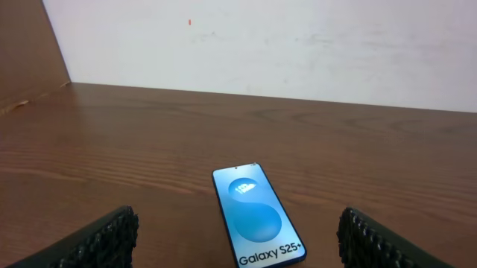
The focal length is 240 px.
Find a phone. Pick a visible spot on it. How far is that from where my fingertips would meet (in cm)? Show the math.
Where the fingertips would meet: at (238, 220), depth: about 9.5 cm
Phone: at (267, 246), depth: about 25.5 cm
Ahead = object depth - fingertip depth = 25.5 - 9.5 = 16.0 cm
Right of the fingertips: about 2.9 cm
Down from the fingertips: about 8.5 cm
Straight-line distance = sqrt(ahead^2 + right^2 + down^2) = sqrt(16.0^2 + 2.9^2 + 8.5^2) = 18.3 cm
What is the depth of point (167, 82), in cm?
62.5
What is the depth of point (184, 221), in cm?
28.8
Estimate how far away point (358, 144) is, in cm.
44.1
